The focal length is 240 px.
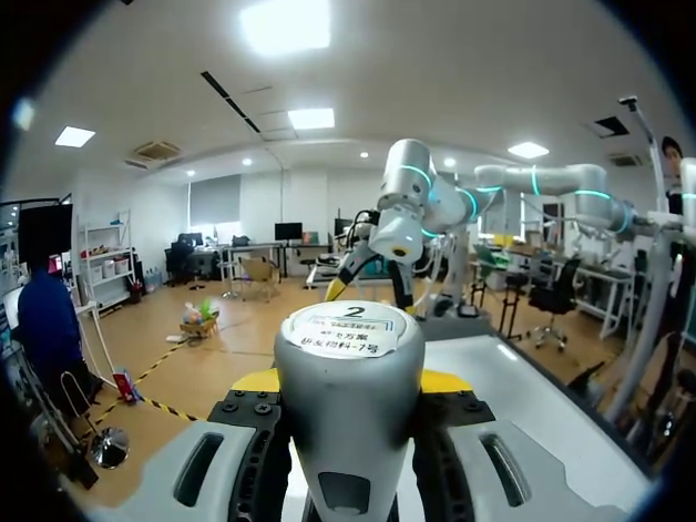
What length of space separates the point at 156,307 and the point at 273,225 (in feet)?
9.962

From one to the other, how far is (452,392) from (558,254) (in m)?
4.937

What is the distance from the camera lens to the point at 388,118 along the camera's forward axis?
285.5 cm

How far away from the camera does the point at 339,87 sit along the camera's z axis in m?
2.052

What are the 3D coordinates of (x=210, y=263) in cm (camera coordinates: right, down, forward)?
(-304.4, 2.3, 454.4)

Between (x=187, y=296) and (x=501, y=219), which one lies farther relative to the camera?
(x=501, y=219)

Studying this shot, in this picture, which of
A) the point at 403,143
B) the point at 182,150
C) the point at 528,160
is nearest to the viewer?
the point at 403,143

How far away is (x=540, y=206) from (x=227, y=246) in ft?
24.913

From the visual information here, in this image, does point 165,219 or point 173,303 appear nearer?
point 173,303

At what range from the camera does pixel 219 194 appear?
185.61 inches

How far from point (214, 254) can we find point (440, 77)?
505.5 cm

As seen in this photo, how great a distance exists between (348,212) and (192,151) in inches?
139.83

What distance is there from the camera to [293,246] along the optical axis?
4.784m

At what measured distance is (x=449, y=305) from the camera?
2.234 m

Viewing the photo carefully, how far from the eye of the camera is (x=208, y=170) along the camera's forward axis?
4.152 meters

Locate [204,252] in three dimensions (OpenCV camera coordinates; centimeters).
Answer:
(-316.1, -22.2, 448.0)

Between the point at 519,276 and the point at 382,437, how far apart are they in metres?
2.288

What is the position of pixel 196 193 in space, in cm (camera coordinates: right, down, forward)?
(-362.9, -164.8, 461.9)

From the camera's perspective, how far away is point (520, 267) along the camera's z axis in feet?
6.236

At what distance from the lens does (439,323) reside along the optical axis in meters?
0.741

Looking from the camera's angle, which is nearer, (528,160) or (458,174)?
(528,160)

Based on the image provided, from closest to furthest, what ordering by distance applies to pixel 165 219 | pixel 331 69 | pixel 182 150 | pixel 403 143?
pixel 403 143, pixel 331 69, pixel 182 150, pixel 165 219

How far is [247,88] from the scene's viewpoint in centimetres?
181.1
